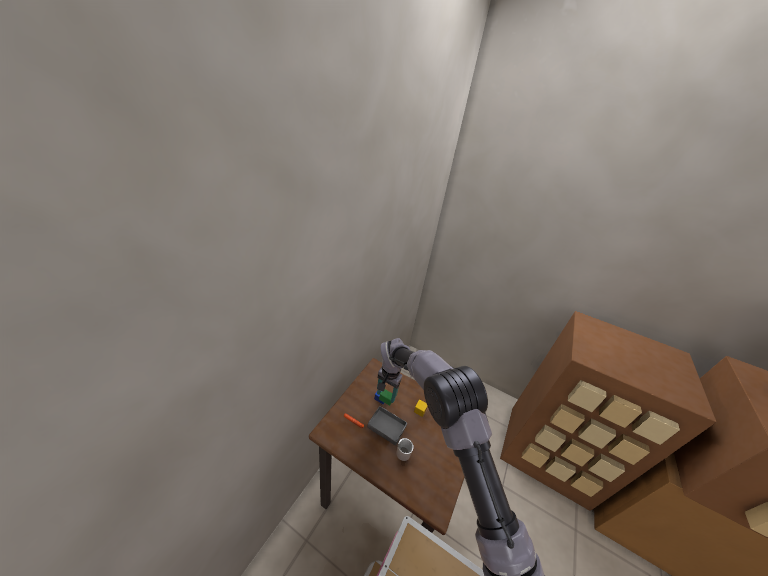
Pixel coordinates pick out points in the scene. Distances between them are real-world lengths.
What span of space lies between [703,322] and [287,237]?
2069 mm

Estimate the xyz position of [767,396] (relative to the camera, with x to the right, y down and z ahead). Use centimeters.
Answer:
(157.2, 44.5, 122.7)

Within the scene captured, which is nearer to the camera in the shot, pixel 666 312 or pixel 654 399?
pixel 654 399

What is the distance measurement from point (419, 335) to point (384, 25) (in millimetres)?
2141

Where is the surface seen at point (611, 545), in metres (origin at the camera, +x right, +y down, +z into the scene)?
(1.276, 1.444, 1.679)

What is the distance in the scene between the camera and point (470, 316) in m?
2.25

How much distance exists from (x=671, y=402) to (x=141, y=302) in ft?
6.15

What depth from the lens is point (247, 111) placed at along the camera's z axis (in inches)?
22.95

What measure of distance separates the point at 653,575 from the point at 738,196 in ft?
6.39

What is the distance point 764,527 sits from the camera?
3.680ft

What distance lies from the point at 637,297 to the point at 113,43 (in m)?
2.18

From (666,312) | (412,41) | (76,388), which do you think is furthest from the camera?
(666,312)

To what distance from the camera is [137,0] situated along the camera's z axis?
39.6cm

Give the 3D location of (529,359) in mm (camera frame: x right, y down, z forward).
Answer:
(1053, 518, 2167)

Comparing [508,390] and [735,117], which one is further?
[508,390]

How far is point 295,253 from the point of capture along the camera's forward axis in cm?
86.8

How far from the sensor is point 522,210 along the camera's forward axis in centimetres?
172.9

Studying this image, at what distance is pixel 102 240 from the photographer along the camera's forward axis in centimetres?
46.2

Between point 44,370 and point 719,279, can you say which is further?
point 719,279

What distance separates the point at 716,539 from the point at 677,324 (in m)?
0.98

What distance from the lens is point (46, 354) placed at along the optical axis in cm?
45.5

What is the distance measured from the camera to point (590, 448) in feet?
5.20

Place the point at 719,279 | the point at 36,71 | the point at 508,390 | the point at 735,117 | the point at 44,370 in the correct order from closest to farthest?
1. the point at 36,71
2. the point at 44,370
3. the point at 735,117
4. the point at 719,279
5. the point at 508,390
